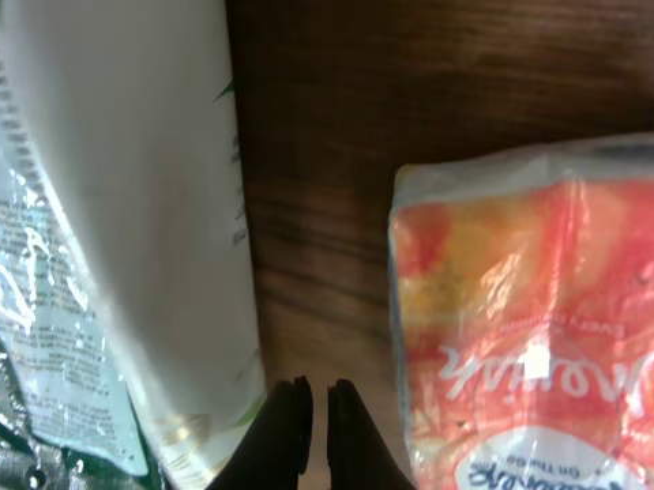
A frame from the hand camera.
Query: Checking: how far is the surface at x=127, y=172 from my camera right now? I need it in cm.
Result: roughly 7.1 cm
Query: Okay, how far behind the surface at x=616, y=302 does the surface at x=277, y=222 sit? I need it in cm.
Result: roughly 4.4 cm
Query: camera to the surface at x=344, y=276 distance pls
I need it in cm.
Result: roughly 11.6 cm
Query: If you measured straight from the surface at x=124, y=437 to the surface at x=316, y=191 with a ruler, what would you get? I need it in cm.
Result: roughly 12.9 cm
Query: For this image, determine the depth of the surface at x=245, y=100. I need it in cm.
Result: roughly 10.4 cm
